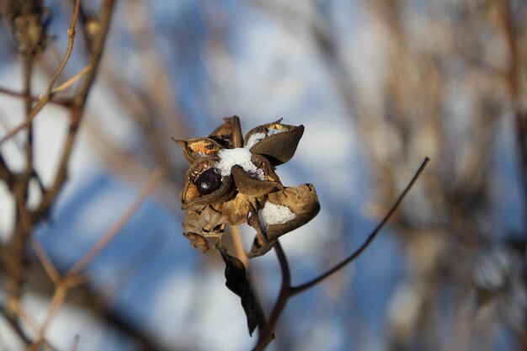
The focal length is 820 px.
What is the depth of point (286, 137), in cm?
33.9
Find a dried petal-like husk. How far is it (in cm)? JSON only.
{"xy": [276, 141], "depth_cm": 34.0}
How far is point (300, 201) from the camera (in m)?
0.336
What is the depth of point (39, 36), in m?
0.425
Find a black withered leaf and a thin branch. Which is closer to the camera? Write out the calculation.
Black withered leaf: at (241, 288), depth ≈ 34.2 cm
Thin branch: at (367, 241), depth ≈ 39.0 cm
Compare the depths: 34.2 < 39.0
Answer: black withered leaf
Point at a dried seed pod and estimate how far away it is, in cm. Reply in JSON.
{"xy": [244, 183], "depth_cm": 32.7}
